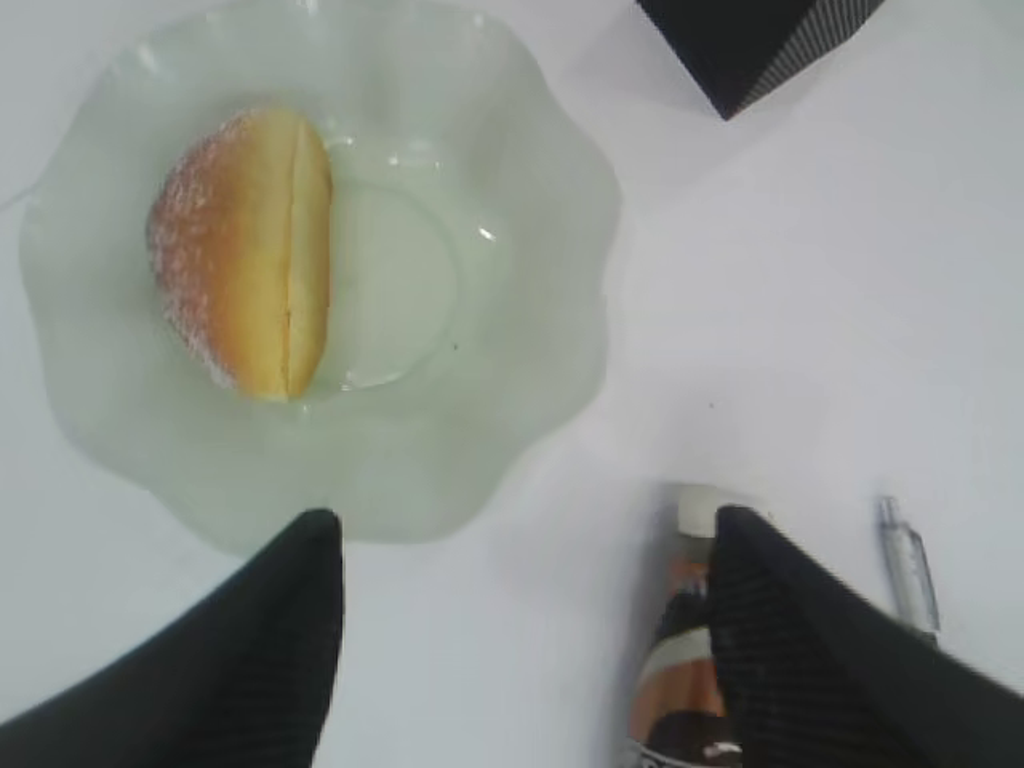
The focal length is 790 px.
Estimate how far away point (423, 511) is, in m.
0.337
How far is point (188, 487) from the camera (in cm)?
29.2
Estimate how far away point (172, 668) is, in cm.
7.7
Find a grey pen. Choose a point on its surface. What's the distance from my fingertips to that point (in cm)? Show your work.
Where the fingertips would meet: at (527, 565), depth ≈ 12.0 cm
Grey pen: at (901, 543), depth ≈ 33.2 cm
Ahead = object depth - fingertip depth = 33.2 - 12.0 = 21.2 cm
Right of the fingertips ≈ 16.0 cm
Down from the fingertips ≈ 4.6 cm
Total distance = sqrt(ahead^2 + right^2 + down^2) = sqrt(21.2^2 + 16.0^2 + 4.6^2) = 27.0 cm
